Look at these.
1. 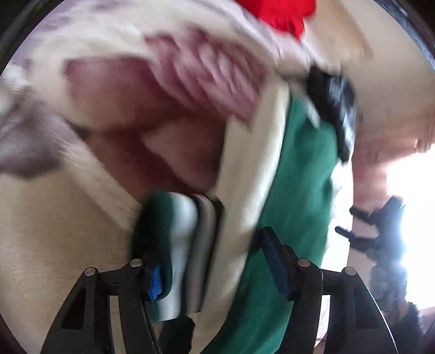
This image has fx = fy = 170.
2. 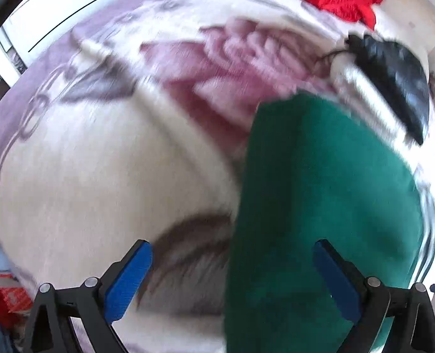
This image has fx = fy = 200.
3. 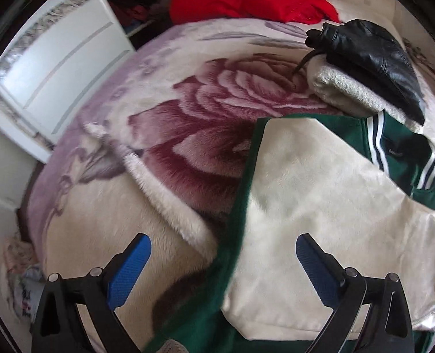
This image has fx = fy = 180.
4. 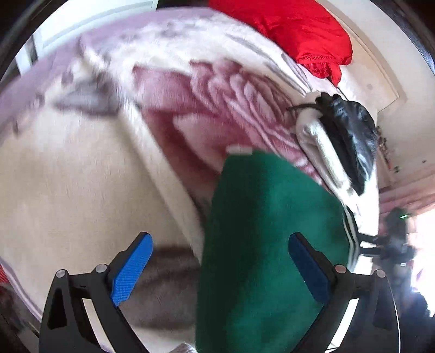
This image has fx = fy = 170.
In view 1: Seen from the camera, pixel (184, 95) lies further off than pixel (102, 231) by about 3.2in.
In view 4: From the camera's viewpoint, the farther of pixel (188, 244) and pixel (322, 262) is pixel (188, 244).
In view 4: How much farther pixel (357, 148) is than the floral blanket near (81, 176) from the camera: 4.4in.
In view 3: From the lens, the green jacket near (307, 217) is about 6.9in away.
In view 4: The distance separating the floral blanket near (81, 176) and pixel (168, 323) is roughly 9.2in.
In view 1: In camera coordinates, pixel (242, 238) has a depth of 4.0in.
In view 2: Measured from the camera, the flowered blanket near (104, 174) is 9.0in away.
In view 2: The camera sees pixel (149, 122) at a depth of 9.9in.
